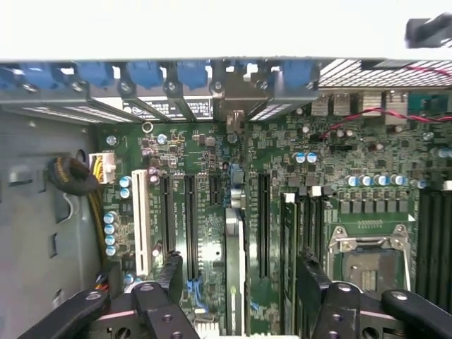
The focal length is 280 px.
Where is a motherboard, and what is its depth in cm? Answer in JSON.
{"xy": [245, 195], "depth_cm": 16.8}
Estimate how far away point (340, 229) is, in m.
0.24
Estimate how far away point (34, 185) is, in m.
0.16
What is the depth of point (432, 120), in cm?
23.6
